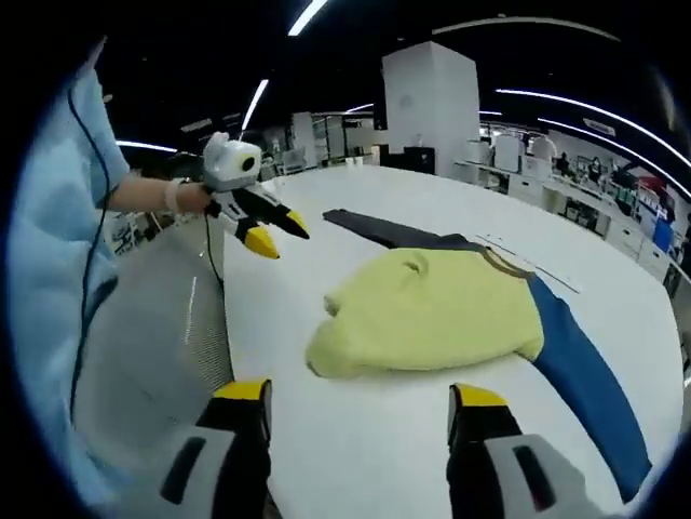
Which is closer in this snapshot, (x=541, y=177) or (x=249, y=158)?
(x=249, y=158)

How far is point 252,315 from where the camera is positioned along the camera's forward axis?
1.076 ft

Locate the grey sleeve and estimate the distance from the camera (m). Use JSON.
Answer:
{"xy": [383, 227], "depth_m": 0.555}

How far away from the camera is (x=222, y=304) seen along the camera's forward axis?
1.177ft

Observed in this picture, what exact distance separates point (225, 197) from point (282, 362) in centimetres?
23.2

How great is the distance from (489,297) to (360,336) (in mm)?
219

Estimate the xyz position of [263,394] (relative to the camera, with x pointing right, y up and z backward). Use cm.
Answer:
(-4.1, -5.1, -8.5)

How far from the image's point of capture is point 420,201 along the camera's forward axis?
749mm

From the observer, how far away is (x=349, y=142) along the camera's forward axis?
5.384 metres

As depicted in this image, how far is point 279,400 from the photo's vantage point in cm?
21.1

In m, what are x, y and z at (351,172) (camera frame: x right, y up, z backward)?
(-0.045, 0.710, -1.411)

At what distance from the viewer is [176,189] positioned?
0.252 meters

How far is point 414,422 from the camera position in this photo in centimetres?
18.4

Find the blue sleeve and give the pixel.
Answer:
[588, 384]

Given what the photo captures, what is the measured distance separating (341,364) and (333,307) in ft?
0.381

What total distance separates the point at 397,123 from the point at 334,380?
3475 millimetres

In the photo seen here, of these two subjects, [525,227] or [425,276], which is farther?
[525,227]

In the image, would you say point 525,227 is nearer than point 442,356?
No

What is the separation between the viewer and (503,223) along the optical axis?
582mm
